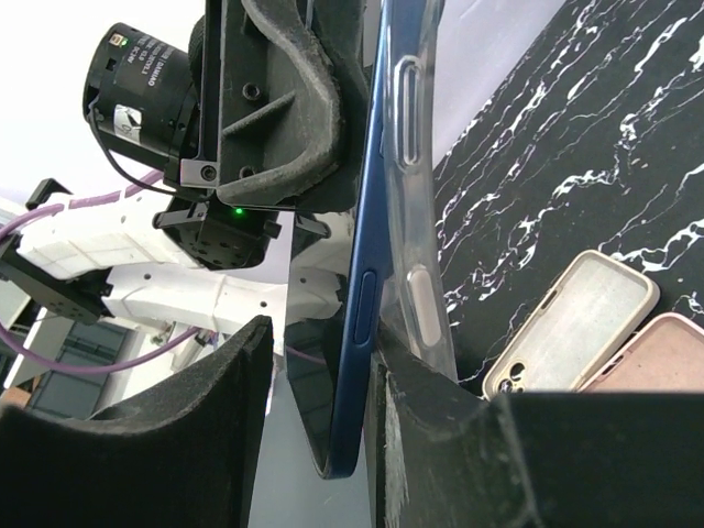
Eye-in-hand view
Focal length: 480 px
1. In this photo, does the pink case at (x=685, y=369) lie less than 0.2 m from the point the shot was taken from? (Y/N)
N.
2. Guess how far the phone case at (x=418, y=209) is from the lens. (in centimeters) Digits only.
9.5
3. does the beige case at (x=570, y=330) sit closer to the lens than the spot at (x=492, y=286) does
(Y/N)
Y.
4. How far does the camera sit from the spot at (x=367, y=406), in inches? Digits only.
4.6
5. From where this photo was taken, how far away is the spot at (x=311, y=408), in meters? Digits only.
0.132
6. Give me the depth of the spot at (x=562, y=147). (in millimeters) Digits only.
484
